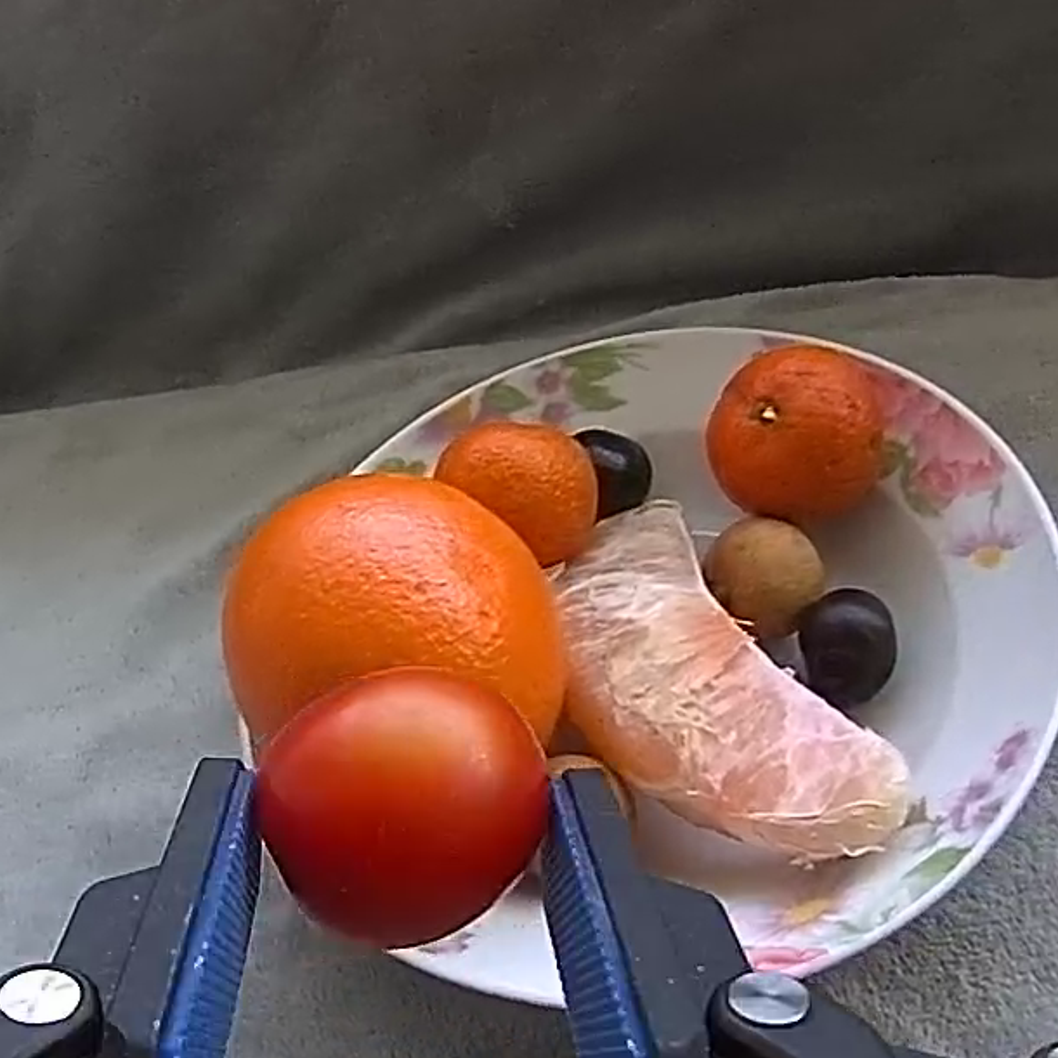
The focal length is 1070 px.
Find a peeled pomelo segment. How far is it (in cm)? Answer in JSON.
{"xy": [705, 725], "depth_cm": 18.4}
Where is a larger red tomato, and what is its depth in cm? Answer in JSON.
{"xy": [404, 788], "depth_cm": 10.6}
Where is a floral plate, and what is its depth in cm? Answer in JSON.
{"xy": [954, 545], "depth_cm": 20.5}
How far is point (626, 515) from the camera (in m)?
0.244
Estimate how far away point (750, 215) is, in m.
0.320
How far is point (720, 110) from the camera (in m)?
0.300
